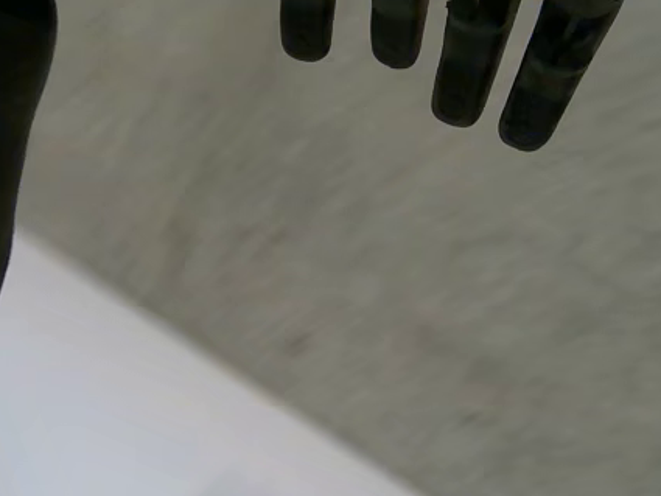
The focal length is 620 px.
The surface at x=128, y=380 and the surface at x=419, y=136 sit about 38cm from each other.
The vector from the surface at x=276, y=148 to the surface at x=654, y=22 has a length of 38cm.
Relative to the camera, the surface at x=654, y=22 is deeper than the surface at x=22, y=443 by 15cm.
Looking through the camera, the surface at x=361, y=341 is about 67cm away.
Measured from the camera, the surface at x=276, y=148 is 67cm away.
The surface at x=128, y=380 appears at a camera distance of 59cm.
